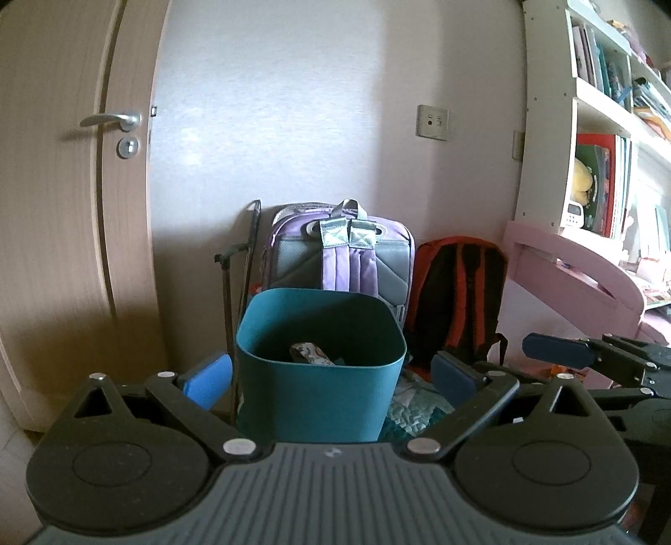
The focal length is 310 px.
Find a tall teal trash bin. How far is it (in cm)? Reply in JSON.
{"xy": [292, 402], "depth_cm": 35.8}
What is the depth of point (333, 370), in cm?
34.0
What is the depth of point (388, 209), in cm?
77.0
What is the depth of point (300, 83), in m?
0.645
